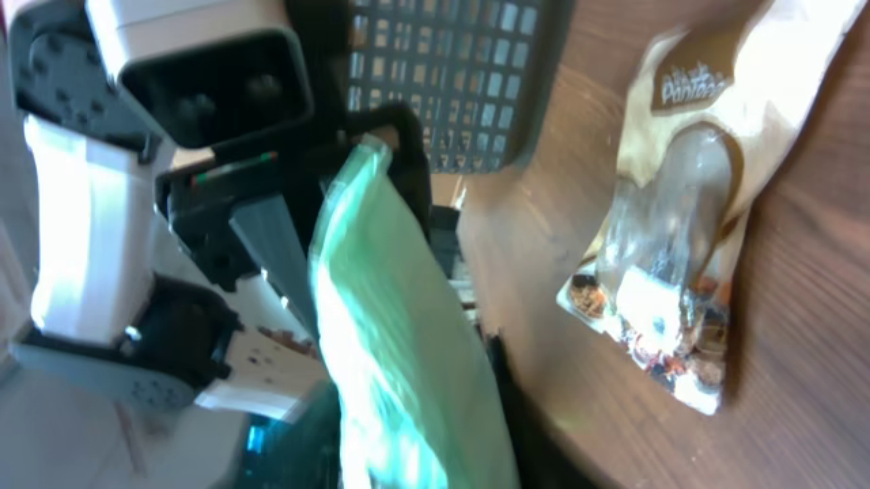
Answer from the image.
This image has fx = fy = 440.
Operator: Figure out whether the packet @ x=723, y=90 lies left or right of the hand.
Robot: For the packet @ x=723, y=90, it's right.
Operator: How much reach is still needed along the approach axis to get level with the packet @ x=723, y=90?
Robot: Something like 6.9 in.
